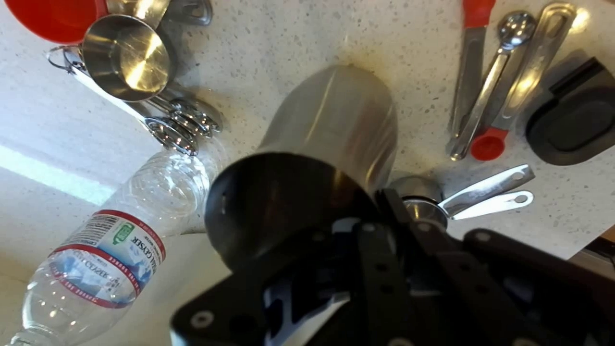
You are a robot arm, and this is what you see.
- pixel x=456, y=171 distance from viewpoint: 29.6 cm
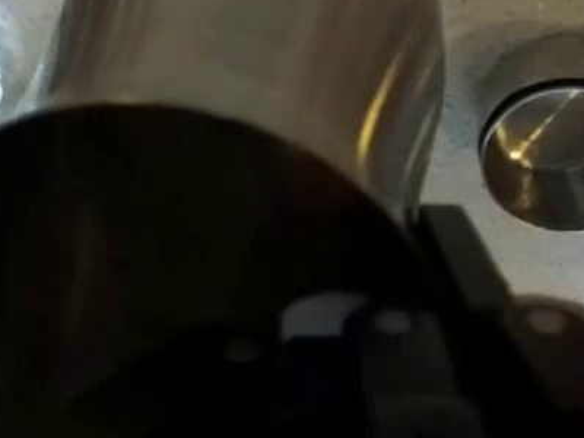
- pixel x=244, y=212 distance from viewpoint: 14.6 cm
